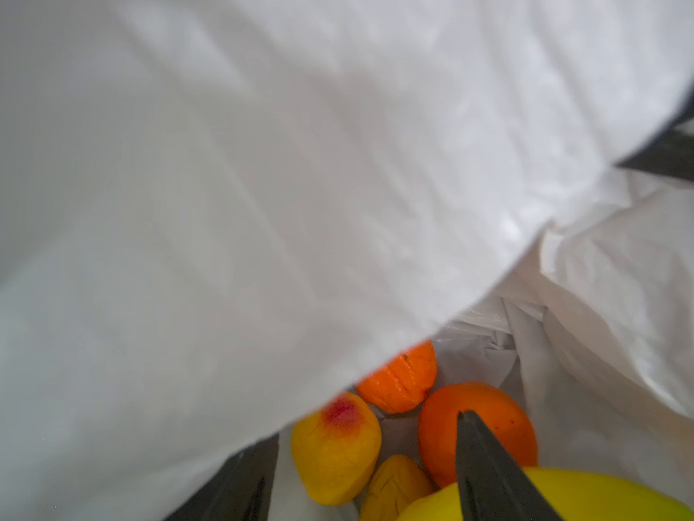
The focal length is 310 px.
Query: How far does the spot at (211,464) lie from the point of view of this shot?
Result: 0.134 meters
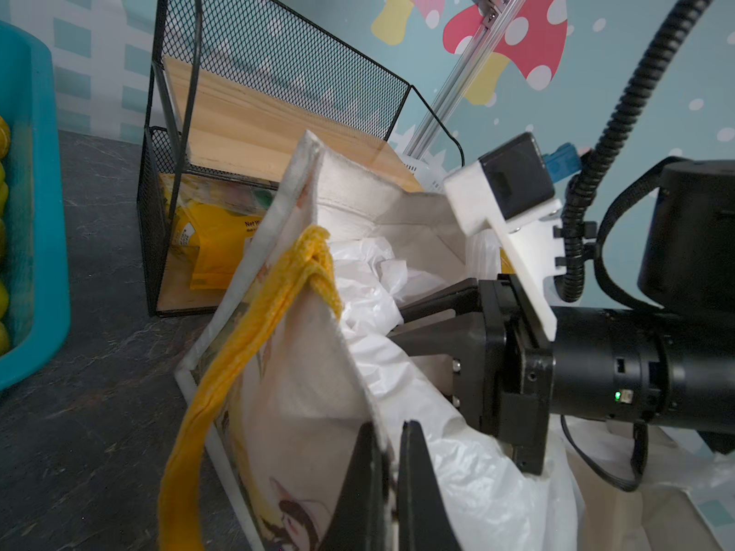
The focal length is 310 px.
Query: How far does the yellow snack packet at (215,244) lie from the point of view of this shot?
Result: 0.270 meters
